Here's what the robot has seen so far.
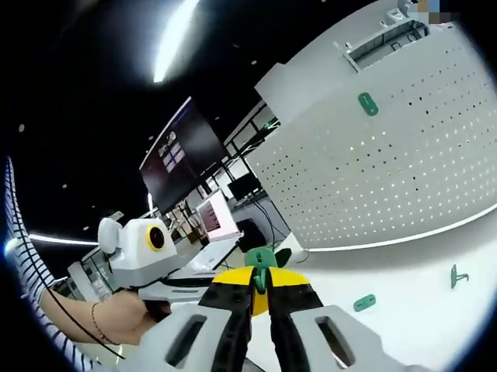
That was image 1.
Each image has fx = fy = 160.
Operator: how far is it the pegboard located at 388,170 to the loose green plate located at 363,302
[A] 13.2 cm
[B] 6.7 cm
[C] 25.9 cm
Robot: [C] 25.9 cm
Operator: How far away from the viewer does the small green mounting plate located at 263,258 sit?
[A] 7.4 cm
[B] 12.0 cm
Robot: [B] 12.0 cm
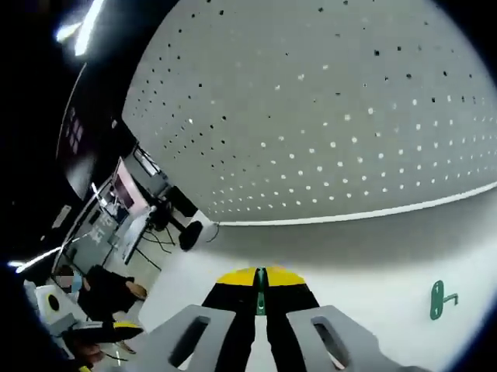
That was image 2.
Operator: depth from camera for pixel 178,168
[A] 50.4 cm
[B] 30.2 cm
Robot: [B] 30.2 cm
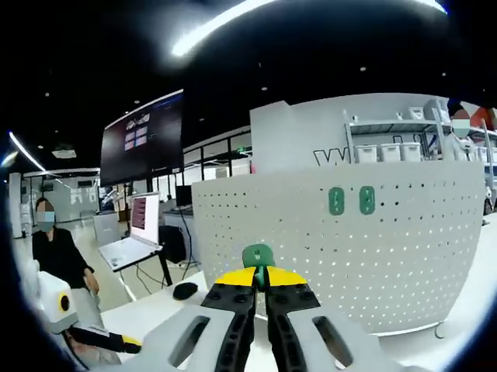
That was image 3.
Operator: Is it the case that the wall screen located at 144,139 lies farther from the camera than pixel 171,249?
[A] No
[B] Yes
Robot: [A] No
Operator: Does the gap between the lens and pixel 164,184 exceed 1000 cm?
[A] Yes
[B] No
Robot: [B] No
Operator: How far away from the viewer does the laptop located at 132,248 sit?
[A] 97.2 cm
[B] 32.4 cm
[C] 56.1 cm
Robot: [C] 56.1 cm
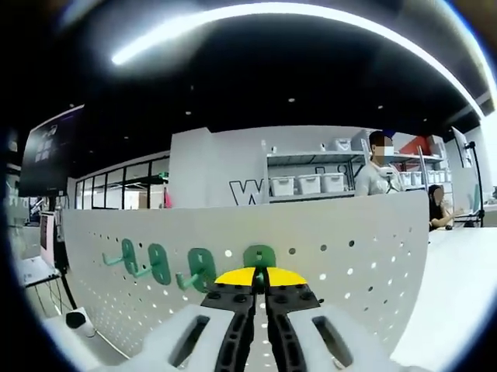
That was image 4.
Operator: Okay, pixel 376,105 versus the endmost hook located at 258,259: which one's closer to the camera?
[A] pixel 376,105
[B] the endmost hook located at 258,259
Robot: [B] the endmost hook located at 258,259
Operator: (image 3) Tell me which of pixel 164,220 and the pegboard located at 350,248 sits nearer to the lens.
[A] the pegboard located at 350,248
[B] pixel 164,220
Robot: [A] the pegboard located at 350,248
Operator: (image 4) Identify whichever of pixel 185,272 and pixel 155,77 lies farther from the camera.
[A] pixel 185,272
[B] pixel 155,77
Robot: [B] pixel 155,77
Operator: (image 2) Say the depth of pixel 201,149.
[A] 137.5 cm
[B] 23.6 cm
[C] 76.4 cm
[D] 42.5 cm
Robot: [B] 23.6 cm
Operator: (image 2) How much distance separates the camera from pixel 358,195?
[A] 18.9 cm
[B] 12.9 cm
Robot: [A] 18.9 cm
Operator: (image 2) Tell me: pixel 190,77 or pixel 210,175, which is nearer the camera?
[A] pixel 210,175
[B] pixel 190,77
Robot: [B] pixel 190,77
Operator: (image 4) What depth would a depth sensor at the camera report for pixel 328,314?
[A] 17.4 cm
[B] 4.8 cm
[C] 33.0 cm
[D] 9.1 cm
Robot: [B] 4.8 cm
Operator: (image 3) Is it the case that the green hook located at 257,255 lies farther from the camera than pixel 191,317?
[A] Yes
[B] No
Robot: [A] Yes
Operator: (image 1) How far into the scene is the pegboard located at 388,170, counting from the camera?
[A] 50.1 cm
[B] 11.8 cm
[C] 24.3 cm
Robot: [C] 24.3 cm
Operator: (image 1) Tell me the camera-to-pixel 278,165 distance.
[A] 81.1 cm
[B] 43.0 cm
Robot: [B] 43.0 cm
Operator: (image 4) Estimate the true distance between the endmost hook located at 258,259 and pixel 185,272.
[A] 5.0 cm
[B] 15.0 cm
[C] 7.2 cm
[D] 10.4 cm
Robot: [C] 7.2 cm
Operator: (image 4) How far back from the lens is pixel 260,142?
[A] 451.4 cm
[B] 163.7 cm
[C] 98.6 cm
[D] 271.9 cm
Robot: [D] 271.9 cm
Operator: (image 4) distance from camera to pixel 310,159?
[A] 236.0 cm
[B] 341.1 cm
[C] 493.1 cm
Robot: [A] 236.0 cm
